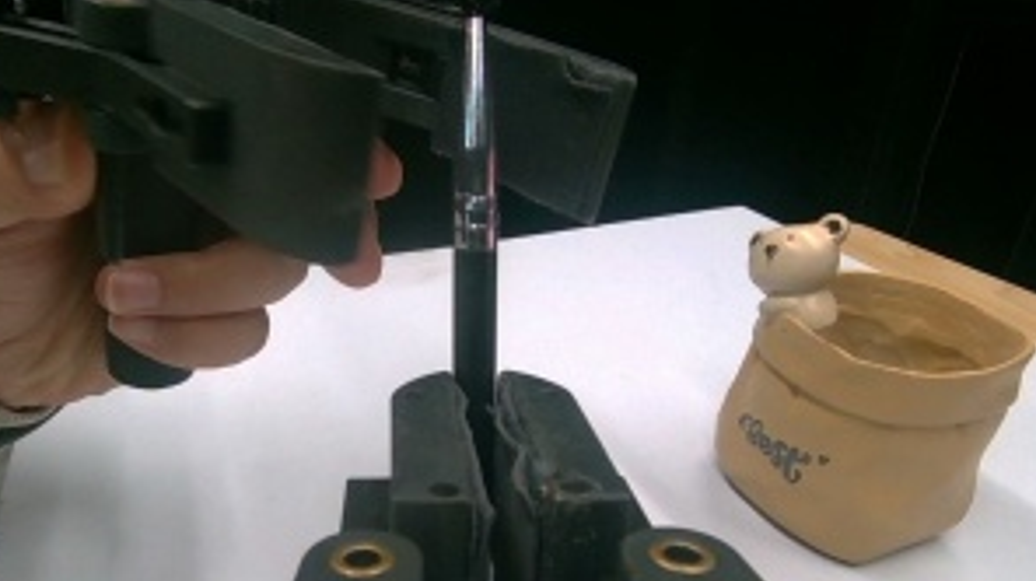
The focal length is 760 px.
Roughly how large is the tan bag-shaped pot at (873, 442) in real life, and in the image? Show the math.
Actual size ≈ 10.1 cm
Opposite edges: (791, 533), (901, 279)
Size in the image = sqrt((901 - 791)^2 + (533 - 279)^2) = 277 px
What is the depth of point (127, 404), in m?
0.359
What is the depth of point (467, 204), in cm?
8.8
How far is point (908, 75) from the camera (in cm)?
119.0
